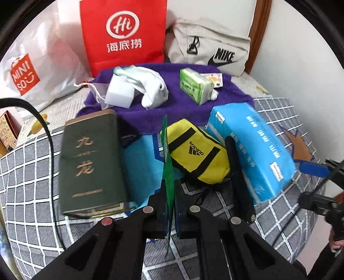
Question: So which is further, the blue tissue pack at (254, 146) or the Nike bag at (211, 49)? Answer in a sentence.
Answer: Between the blue tissue pack at (254, 146) and the Nike bag at (211, 49), the one lying at greater depth is the Nike bag.

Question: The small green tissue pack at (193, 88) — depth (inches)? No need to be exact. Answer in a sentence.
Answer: From the viewpoint of this photo, the small green tissue pack at (193, 88) is 9 inches away.

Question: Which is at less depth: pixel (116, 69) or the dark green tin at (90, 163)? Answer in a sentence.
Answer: Looking at pixel (116, 69) and the dark green tin at (90, 163), the camera sits closer to the dark green tin at (90, 163).

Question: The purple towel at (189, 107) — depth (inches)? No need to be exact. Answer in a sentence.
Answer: From the lens, the purple towel at (189, 107) is about 8 inches away.

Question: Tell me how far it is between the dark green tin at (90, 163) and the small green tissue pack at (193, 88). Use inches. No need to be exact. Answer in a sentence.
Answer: As the crow flies, the dark green tin at (90, 163) to the small green tissue pack at (193, 88) is 9 inches.

